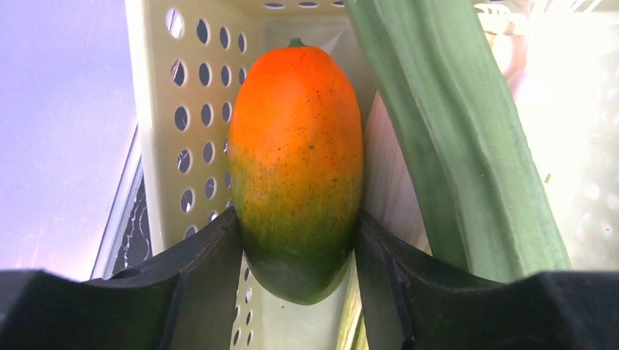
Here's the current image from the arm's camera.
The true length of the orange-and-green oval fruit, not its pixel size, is 0.105 m.
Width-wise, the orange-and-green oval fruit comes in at 0.051 m.
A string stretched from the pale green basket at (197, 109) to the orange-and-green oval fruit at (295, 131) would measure 0.040 m.
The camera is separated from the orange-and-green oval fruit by 0.106 m.
